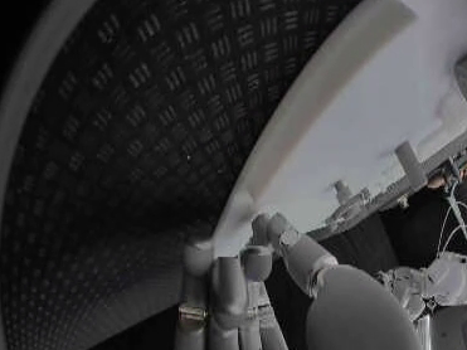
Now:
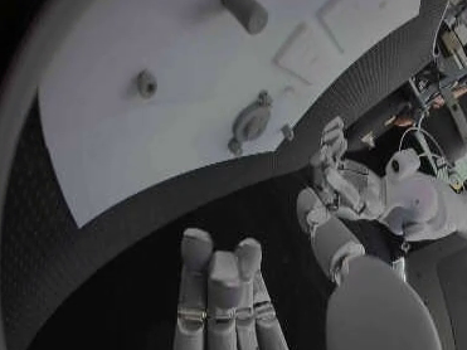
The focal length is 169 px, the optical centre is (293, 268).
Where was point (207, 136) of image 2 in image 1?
[320, 216]
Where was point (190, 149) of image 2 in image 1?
[306, 223]
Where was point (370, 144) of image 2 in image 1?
[404, 203]
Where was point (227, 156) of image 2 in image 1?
[319, 228]
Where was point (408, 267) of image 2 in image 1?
[434, 325]
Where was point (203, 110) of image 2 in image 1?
[332, 200]
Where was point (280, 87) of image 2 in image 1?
[374, 185]
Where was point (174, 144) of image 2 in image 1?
[302, 220]
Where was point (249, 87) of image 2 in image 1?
[361, 187]
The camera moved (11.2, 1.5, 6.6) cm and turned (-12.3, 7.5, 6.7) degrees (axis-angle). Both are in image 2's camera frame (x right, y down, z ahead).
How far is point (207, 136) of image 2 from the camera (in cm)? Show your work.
In image 1: (320, 216)
Lens distortion: too large to triangulate
Estimated depth ≈ 18.0 cm
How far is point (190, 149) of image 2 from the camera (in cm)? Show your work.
In image 1: (306, 223)
Lens distortion: too large to triangulate
Estimated depth ≈ 17.6 cm
